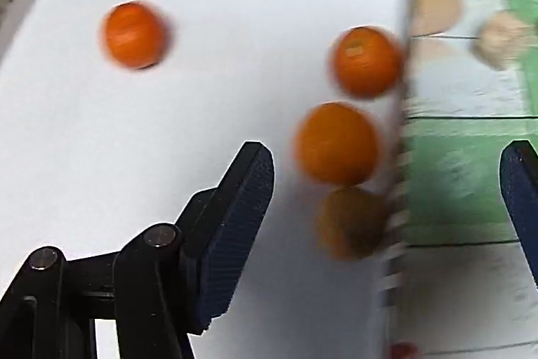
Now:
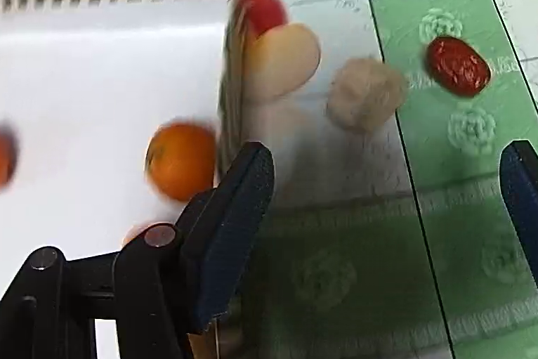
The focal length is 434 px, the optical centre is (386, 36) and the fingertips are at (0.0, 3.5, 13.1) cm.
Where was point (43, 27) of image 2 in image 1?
out of view
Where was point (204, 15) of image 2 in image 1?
out of view
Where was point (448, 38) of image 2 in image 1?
out of view
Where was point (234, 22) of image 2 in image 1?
out of view
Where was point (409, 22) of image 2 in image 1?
[529, 0]
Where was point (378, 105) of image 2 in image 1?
[508, 51]
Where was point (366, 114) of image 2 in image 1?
[501, 56]
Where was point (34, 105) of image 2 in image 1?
[193, 4]
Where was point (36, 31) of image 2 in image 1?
out of view
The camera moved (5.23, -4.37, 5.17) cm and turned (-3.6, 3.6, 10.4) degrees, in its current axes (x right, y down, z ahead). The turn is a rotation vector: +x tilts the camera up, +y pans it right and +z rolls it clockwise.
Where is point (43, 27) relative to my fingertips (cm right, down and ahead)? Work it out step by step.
In image 1: out of view, so can't triangulate
Estimated depth ≈ 17.3 cm
Right of the camera ≈ -17.7 cm
Down from the camera ≈ -0.5 cm
Offset = (right, down, depth) − fingertips = (-17.7, -0.5, 17.3) − (0.0, 3.5, 13.1) = (-17.7, -4.0, 4.2) cm
Between the fingers? no
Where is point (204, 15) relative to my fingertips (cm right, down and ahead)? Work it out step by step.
In image 1: out of view, so can't triangulate
Estimated depth ≈ 18.3 cm
Right of the camera ≈ -8.2 cm
Down from the camera ≈ -0.9 cm
Offset = (right, down, depth) − fingertips = (-8.2, -0.9, 18.3) − (0.0, 3.5, 13.1) = (-8.2, -4.4, 5.2) cm
Between the fingers? no
